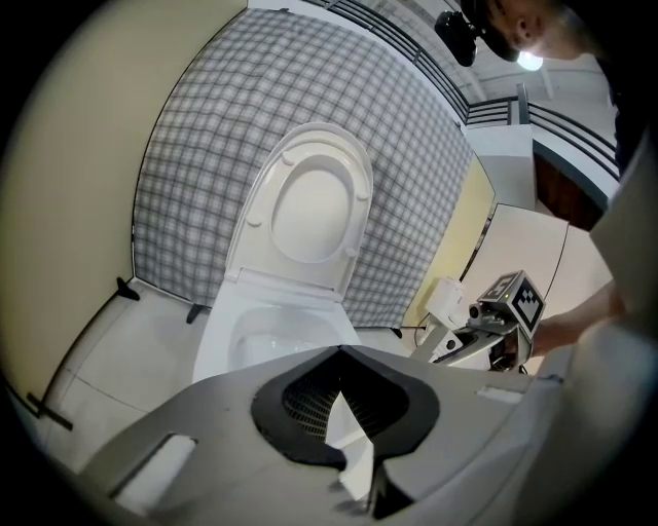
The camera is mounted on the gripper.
Q1. Is the spot at (271, 254) nearer to the camera than the spot at (236, 314), or the other way round? Answer in JSON.
A1. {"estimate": "spot at (236, 314)"}

Q2. Is the spot at (188, 260) nearer to the camera than the spot at (438, 200), or the other way round? Answer in JSON.
A2. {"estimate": "spot at (188, 260)"}

Q3. Is the spot at (453, 328) nearer to the camera than the spot at (291, 259), or the other way round? Answer in JSON.
A3. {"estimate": "spot at (291, 259)"}

Q4. depth from camera for the spot at (404, 272)
In centimetres, please. Answer in JSON.
A4. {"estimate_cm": 104.9}

Q5. Kindly provide the distance between the spot at (438, 200) and the spot at (404, 272). In centimetres, please. Answer in JSON.
A5. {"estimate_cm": 56.7}

